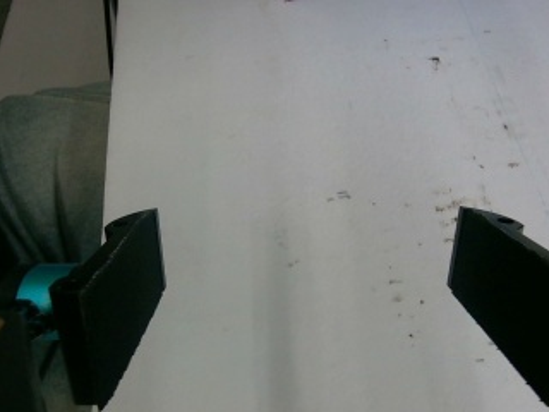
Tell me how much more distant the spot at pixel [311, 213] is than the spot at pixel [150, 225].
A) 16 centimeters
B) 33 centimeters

A

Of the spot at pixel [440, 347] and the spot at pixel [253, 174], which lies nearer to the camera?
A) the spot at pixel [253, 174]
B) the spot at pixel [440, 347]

B

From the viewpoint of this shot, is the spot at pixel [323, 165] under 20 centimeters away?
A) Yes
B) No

B

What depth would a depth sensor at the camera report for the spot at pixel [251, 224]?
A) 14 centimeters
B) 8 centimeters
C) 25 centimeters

C

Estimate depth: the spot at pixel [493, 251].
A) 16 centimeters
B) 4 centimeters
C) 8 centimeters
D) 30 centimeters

C

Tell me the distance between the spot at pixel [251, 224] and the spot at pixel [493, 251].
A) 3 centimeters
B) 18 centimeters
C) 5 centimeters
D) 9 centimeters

B

